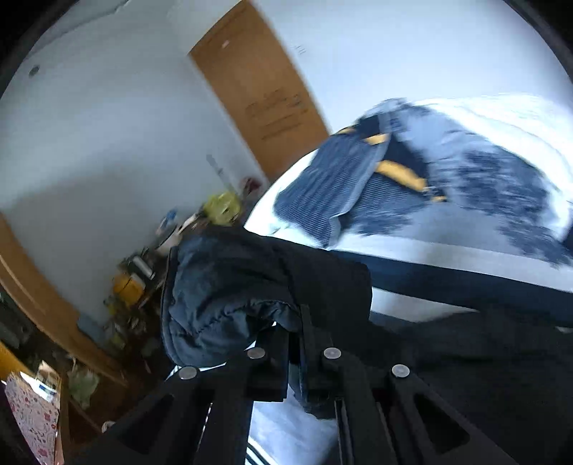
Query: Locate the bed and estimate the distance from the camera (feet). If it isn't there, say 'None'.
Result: 358,171, 2.1 feet
